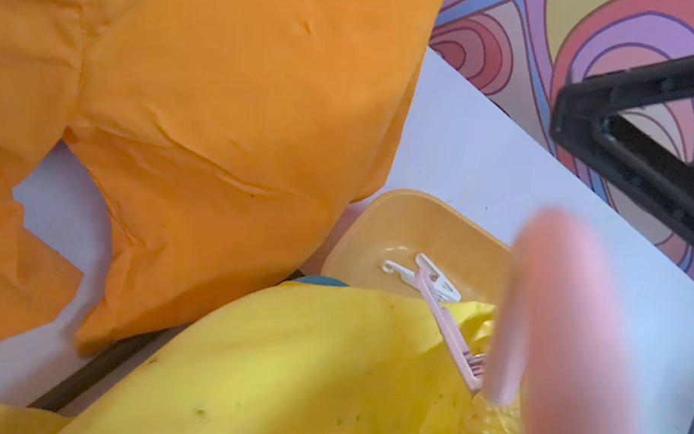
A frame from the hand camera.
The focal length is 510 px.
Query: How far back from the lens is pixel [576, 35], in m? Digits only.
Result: 0.641
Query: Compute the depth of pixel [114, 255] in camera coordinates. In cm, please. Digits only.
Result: 40.0
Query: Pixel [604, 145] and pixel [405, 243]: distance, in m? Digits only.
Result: 0.352
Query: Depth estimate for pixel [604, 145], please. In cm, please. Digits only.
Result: 15.1
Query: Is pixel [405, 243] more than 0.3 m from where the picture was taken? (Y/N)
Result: Y
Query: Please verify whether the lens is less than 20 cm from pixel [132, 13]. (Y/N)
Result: N
